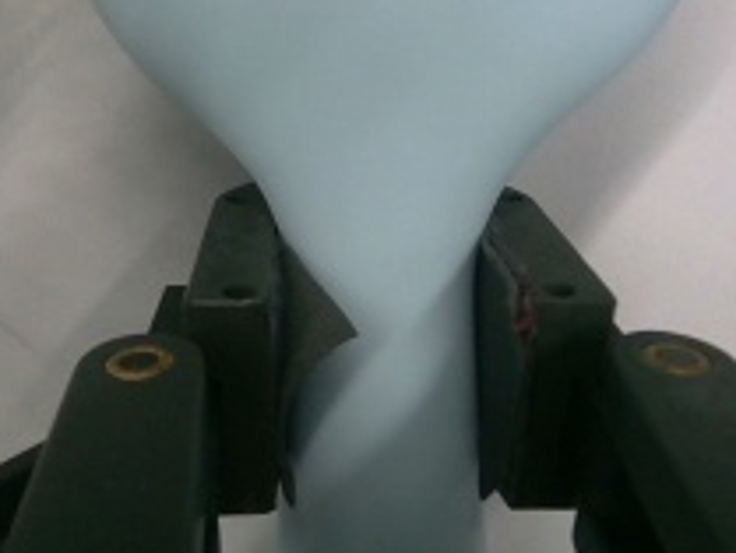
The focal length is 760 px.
Question: How much is the distance from the spot at pixel x=255, y=501 to the spot at pixel x=255, y=438 in mm? A rough figure will do. Answer in JSON.
Answer: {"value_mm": 8}

Question: Let me know the depth of the spot at pixel x=695, y=364. Measure in mm. A rough figure will do. Answer in JSON.
Answer: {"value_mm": 78}

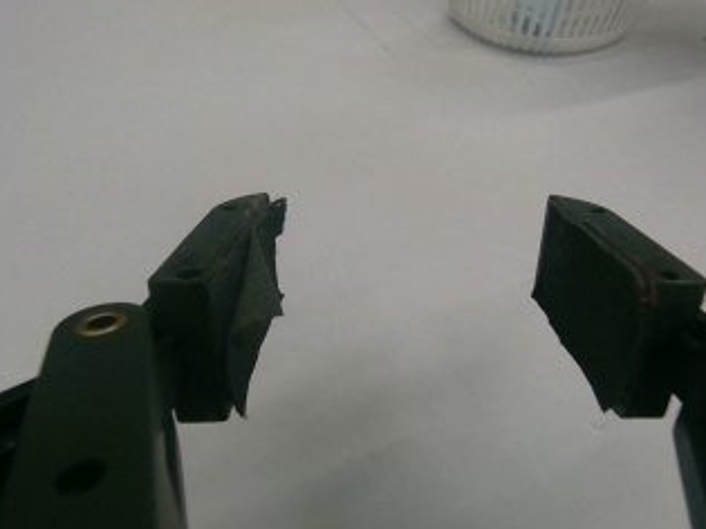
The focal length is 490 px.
Question: How much is the distance from the spot at pixel x=595, y=166 to the spot at pixel x=182, y=39 in mm? A rough figure will do. Answer in JSON.
Answer: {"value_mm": 237}

Question: Let me know the depth of the spot at pixel x=361, y=43. Measure in mm. A rough figure will do. Answer in JSON.
Answer: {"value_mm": 289}

